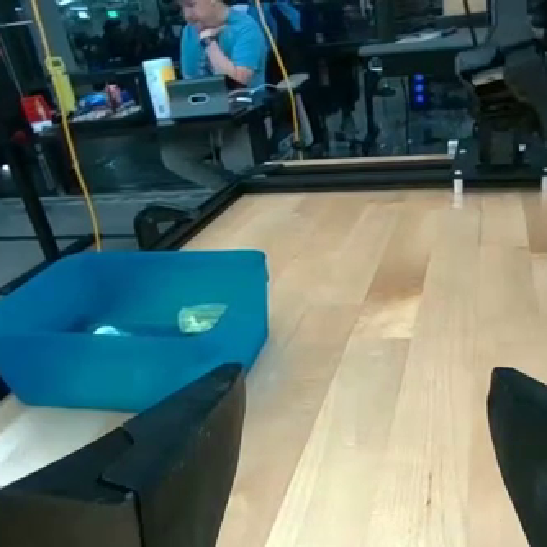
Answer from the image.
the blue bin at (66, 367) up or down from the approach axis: Down.
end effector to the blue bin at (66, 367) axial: 20.9 centimetres.
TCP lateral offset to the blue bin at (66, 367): 17.6 centimetres left.
